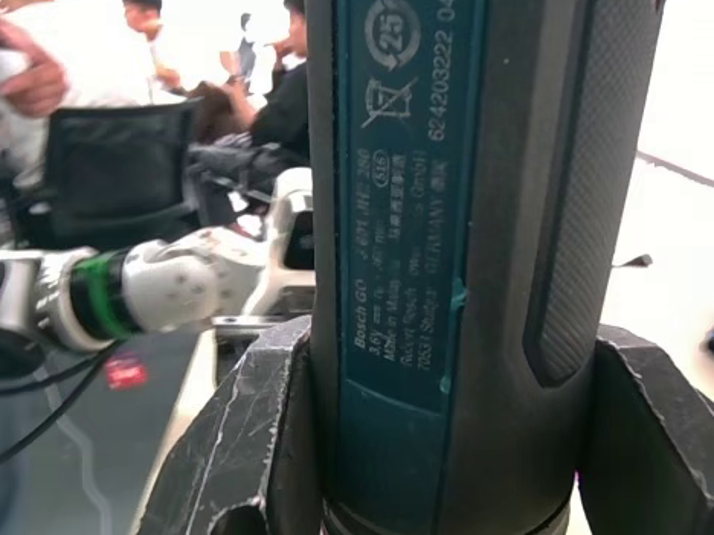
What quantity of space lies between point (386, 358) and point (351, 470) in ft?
0.061

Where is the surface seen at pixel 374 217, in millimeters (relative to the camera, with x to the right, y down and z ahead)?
(2, -5, 61)

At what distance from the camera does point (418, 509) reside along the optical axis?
73 millimetres

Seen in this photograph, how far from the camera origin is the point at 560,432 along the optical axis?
7.1 cm

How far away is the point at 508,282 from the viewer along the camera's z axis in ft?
0.194

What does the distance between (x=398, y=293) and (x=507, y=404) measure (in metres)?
0.018

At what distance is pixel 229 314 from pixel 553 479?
338 mm

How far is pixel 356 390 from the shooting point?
0.070 metres

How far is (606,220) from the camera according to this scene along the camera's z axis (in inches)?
2.35

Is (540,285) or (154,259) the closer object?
(540,285)

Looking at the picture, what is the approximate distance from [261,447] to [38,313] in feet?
1.230

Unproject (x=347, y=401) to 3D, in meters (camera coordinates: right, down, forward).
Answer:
(-0.001, 0.016, 0.072)

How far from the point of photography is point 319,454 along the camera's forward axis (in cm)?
7.9

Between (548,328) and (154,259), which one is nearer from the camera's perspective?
(548,328)

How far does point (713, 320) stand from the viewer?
0.644 m

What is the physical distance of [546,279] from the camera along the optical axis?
0.197ft

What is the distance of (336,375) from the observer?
0.071m

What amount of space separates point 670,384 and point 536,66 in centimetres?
4.0

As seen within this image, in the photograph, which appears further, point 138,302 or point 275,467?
point 138,302

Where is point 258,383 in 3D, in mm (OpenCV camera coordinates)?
(-11, 13, 71)

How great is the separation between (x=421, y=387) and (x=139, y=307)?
346 mm
